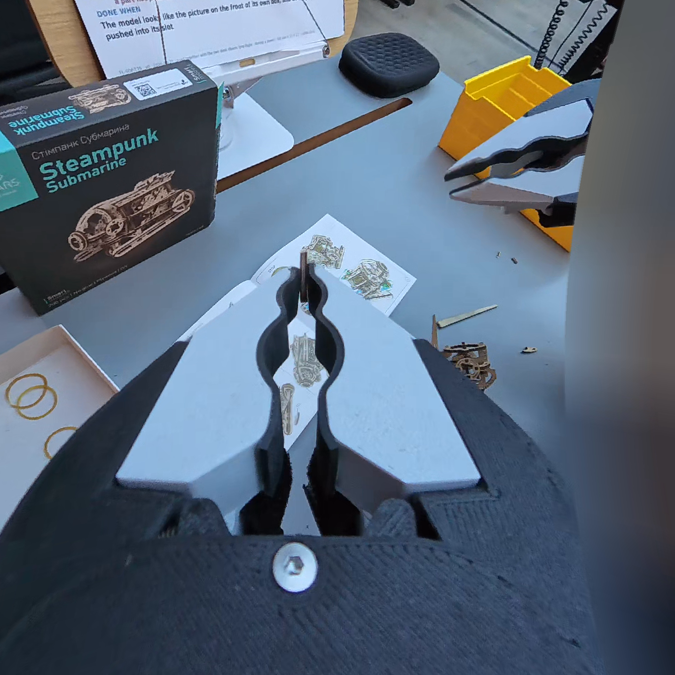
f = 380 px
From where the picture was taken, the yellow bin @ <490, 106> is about 0.516 m away.
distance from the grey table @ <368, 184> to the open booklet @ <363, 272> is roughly 0.158 m
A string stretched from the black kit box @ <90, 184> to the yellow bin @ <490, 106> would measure 0.518 m.
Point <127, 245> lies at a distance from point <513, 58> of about 3.510 m.
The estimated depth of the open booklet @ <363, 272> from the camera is 0.450 m.
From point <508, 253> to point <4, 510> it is 0.602 m.
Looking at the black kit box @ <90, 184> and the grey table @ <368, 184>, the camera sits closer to the black kit box.
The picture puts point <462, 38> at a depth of 2.698 m.
